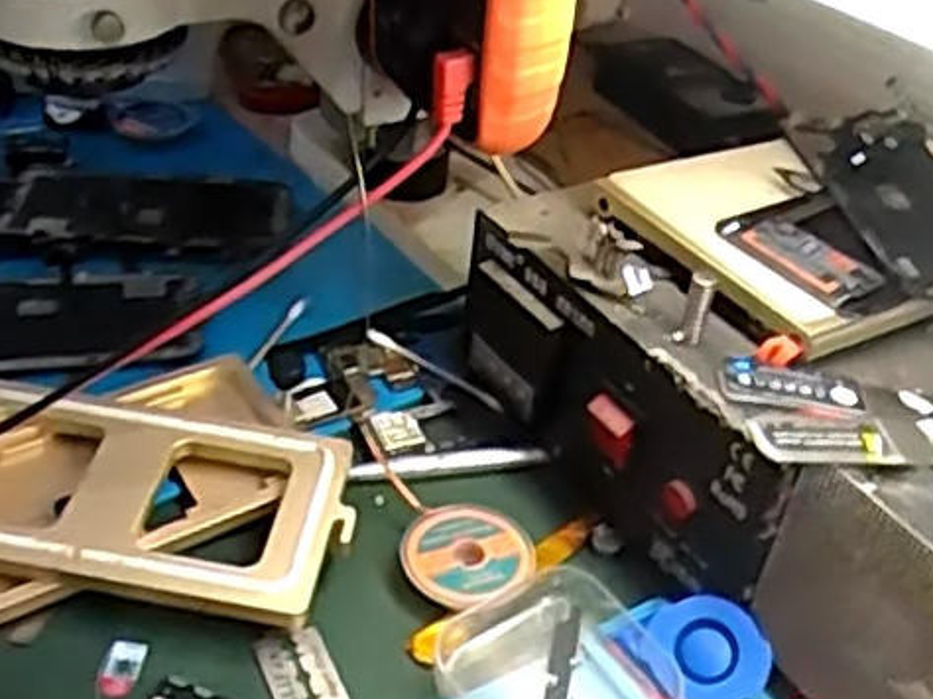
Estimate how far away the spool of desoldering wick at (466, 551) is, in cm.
40.6
